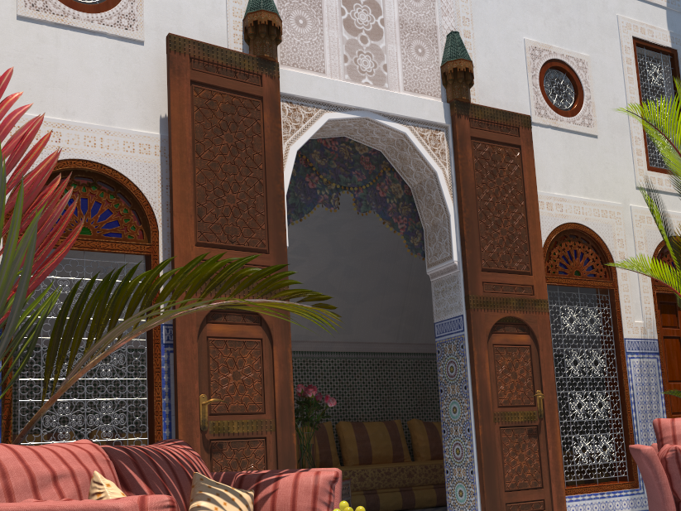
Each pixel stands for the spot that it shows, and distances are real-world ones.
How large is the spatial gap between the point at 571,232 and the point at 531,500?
169 centimetres

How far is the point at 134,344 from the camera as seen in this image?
213 inches

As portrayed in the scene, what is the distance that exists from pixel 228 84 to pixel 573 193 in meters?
2.32

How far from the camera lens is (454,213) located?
4163mm

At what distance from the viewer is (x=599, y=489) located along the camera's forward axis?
4.19 m

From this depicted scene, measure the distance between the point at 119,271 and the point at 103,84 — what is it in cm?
131

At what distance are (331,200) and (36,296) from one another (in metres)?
2.44

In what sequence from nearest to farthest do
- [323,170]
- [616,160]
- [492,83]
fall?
[323,170] < [492,83] < [616,160]

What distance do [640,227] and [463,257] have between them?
1.55m

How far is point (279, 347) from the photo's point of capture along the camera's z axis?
336cm

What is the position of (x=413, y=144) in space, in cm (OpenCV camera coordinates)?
(40, -61, 415)

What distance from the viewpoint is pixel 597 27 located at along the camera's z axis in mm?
5155

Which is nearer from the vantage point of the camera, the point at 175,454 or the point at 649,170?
the point at 175,454

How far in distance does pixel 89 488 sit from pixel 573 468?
553 cm

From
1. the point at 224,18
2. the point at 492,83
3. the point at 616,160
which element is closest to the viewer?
the point at 224,18

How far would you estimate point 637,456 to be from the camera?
3.32 m

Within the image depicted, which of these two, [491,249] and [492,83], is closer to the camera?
[491,249]

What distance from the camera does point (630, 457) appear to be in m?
4.38

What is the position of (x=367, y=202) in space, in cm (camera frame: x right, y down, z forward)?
(16, -30, 424)

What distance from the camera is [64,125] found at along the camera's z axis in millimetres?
3226

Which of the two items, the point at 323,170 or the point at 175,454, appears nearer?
the point at 175,454

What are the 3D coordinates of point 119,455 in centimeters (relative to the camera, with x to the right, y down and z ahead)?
(-64, 58, 204)

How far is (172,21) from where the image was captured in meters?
3.62
